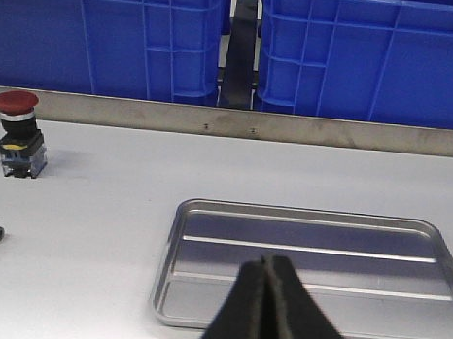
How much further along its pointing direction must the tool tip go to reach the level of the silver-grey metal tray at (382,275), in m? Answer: 0.236 m more.
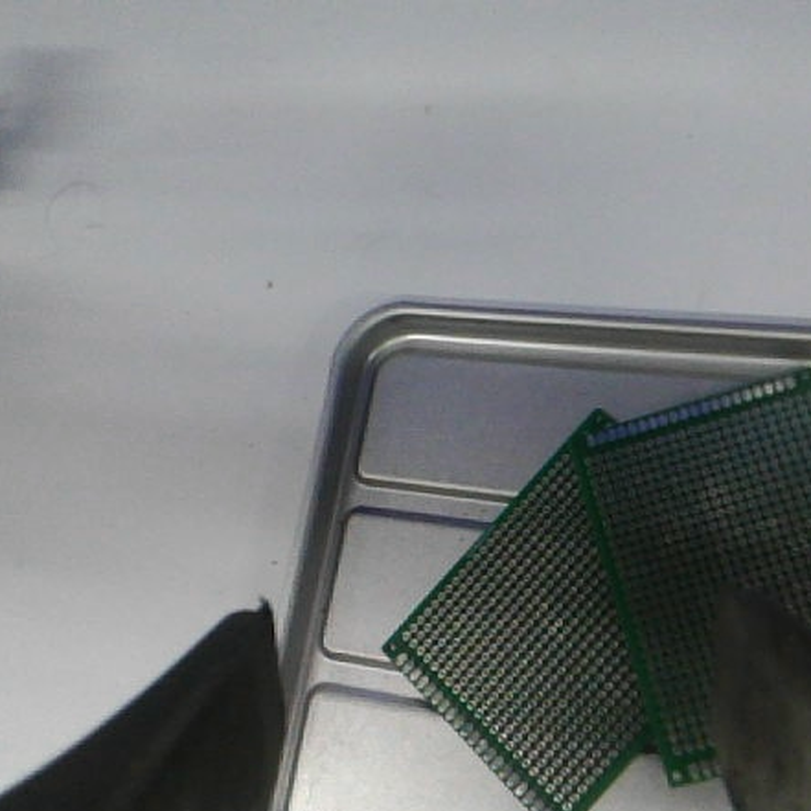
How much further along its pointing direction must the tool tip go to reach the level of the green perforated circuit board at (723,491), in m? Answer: 0.098 m more.
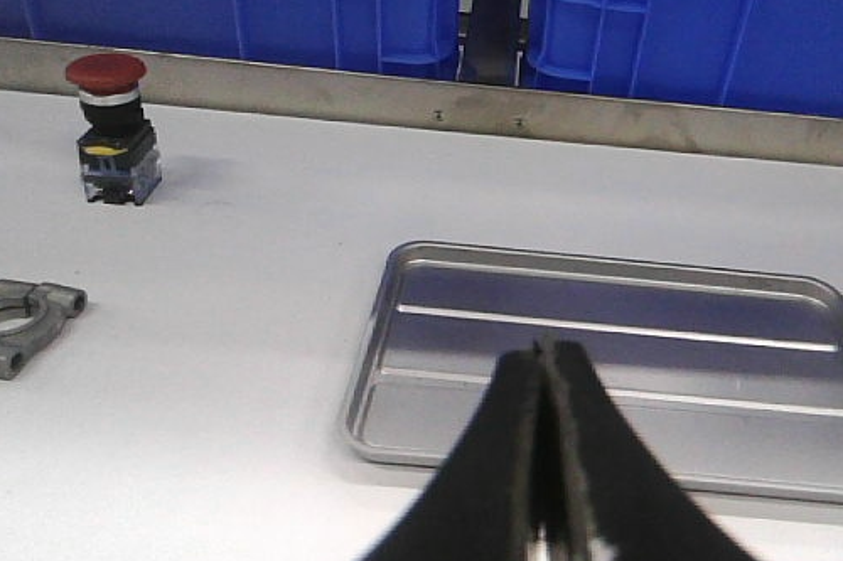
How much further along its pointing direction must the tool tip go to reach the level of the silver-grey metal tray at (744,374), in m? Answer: 0.235 m more.
